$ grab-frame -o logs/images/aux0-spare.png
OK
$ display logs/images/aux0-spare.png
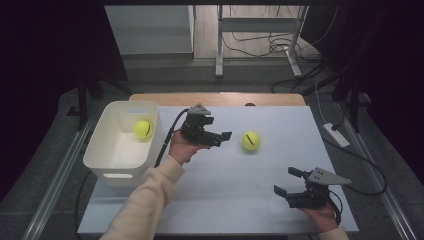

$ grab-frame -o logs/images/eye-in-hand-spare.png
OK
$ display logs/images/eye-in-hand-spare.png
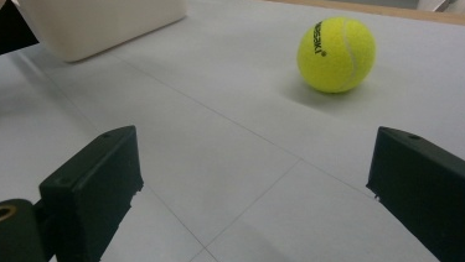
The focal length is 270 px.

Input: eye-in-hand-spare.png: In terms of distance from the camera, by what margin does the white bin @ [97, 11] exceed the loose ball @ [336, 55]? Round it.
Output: About 16 centimeters.
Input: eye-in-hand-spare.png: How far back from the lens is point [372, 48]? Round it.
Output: About 22 centimeters.
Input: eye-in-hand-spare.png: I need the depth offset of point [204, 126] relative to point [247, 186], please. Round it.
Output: About 6 centimeters.
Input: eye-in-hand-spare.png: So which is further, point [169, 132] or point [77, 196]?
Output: Point [169, 132].
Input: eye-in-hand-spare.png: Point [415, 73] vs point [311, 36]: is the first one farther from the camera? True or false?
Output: True.
